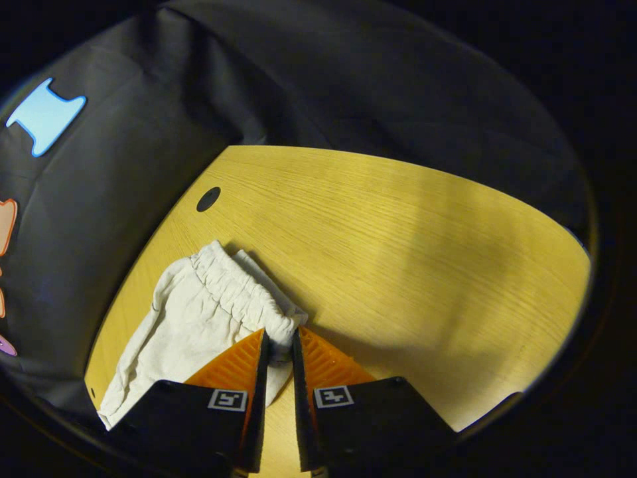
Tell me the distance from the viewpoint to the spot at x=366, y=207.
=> The camera is 18 centimeters from the spot at x=366, y=207.
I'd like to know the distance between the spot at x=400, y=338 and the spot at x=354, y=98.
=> Just about 60 centimeters.
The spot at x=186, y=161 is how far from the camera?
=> Somewhere near 39 centimeters.
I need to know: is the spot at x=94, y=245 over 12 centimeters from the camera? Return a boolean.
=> true
